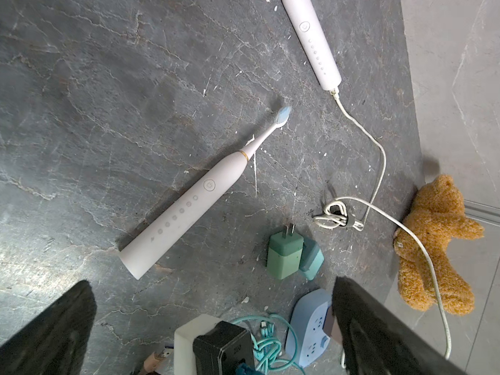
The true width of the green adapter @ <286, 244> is 4.4 cm.
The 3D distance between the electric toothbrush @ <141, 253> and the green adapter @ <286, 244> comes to 18.4 cm.
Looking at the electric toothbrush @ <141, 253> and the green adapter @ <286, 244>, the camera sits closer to the electric toothbrush.
